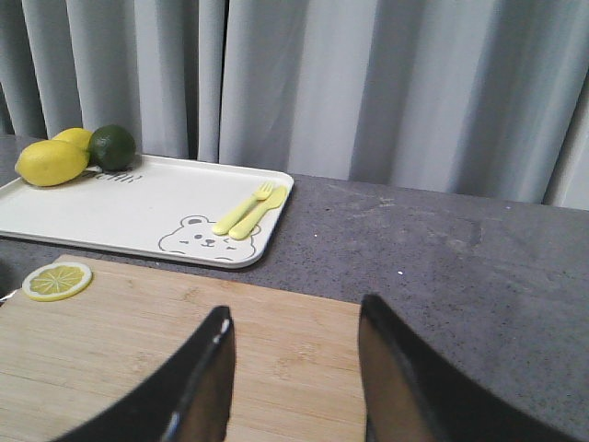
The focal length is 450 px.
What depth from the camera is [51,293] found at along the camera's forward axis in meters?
0.418

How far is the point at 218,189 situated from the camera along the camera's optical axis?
2.230ft

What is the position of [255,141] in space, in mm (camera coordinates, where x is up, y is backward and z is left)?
(119, -778, 62)

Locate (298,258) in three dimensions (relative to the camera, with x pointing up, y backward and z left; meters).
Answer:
(-0.056, -0.531, -0.008)

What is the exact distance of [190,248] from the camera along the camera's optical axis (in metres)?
0.529

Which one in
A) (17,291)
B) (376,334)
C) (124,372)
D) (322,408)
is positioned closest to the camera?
(376,334)

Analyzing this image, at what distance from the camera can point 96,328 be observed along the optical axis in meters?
0.388

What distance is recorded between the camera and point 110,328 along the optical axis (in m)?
0.390

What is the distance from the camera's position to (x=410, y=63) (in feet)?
2.275

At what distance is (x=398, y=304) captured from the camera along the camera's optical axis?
464mm

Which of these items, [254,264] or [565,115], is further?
[565,115]

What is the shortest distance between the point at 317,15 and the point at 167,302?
1.599ft

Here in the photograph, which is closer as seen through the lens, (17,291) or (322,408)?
(322,408)

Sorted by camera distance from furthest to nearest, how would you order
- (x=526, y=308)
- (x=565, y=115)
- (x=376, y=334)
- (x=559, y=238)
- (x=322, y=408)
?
1. (x=565, y=115)
2. (x=559, y=238)
3. (x=526, y=308)
4. (x=322, y=408)
5. (x=376, y=334)

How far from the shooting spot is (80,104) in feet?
2.738

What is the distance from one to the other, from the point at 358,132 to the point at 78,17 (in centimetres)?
47.8

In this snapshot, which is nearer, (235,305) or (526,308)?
(235,305)

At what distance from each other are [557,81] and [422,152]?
0.207 metres

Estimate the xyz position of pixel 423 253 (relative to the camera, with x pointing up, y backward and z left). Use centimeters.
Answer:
(-5.3, -55.6, -16.2)

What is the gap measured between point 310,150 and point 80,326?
1.590 feet

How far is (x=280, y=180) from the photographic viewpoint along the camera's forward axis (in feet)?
2.327

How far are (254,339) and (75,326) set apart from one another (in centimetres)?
15.3

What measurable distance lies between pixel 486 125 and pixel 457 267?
29.1cm
